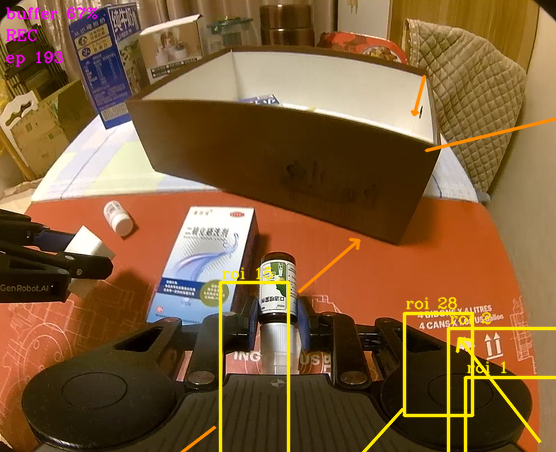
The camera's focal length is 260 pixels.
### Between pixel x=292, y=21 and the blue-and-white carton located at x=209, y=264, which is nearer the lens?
the blue-and-white carton located at x=209, y=264

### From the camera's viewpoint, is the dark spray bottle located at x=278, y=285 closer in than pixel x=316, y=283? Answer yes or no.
yes

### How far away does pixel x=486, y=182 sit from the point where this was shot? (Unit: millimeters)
around 631 mm

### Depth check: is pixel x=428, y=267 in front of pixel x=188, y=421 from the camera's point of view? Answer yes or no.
no

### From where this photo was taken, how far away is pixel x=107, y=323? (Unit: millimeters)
around 210 mm

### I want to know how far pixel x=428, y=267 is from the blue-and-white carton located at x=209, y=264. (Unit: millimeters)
around 206 mm

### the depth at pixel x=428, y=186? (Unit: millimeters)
around 293 mm

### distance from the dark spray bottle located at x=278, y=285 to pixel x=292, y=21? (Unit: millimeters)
around 503 mm

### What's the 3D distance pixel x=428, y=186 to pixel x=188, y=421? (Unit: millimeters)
around 347 mm

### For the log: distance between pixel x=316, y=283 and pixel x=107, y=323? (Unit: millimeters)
around 210 mm

